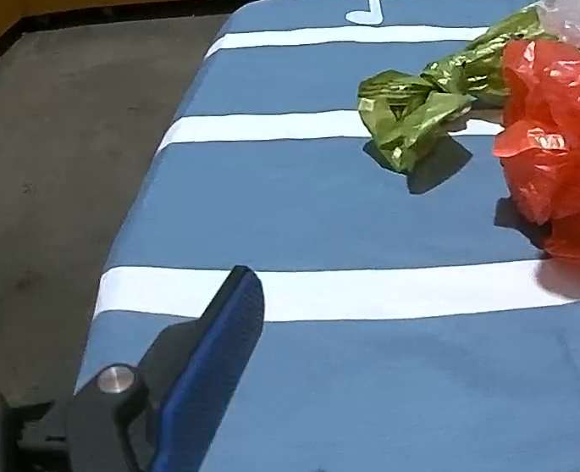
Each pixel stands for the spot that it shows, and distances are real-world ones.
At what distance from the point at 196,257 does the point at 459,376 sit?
5.33 inches

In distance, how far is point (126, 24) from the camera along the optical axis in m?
1.73

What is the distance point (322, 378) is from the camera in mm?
202

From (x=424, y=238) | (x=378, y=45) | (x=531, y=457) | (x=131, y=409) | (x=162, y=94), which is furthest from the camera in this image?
(x=162, y=94)

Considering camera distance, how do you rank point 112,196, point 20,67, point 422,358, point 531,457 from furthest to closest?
1. point 20,67
2. point 112,196
3. point 422,358
4. point 531,457

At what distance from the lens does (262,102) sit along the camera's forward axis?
35.2 cm

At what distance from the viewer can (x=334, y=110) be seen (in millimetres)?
336

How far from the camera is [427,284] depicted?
0.23m

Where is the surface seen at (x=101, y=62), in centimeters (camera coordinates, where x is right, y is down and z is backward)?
(-63.2, -51.2, -153.8)

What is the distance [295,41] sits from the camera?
0.41 meters

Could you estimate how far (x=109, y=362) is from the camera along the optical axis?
0.22m

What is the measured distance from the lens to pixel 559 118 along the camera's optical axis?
0.584ft

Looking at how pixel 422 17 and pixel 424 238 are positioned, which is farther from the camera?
pixel 422 17

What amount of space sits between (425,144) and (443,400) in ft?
0.48

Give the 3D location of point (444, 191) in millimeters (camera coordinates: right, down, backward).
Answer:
(83, -24, -270)

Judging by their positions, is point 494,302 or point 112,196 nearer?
point 494,302

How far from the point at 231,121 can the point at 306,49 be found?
108mm

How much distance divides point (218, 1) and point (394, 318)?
68.02 inches

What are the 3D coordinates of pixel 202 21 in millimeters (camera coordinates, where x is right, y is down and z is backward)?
(-327, -704, -1666)

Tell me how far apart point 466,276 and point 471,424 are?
7.3 cm

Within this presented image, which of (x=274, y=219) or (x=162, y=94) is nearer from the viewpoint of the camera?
(x=274, y=219)

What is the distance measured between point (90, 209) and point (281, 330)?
3.181 ft

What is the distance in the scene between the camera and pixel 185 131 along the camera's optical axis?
0.34m
